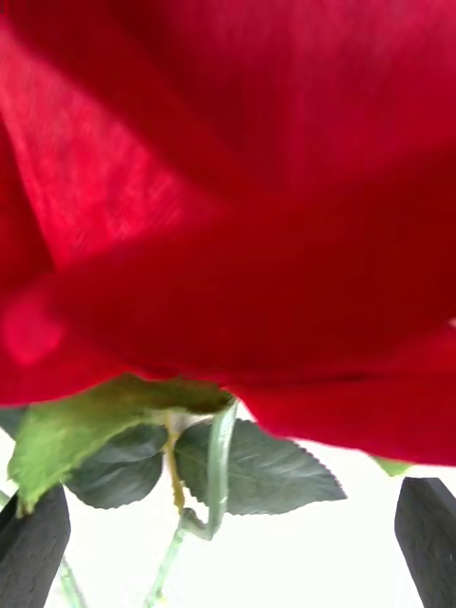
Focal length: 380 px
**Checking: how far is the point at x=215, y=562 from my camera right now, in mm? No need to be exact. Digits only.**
147

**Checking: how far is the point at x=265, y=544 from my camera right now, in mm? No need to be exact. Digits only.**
138

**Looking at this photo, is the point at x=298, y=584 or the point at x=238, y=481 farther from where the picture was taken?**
point at x=298, y=584

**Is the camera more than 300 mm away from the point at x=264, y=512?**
No.

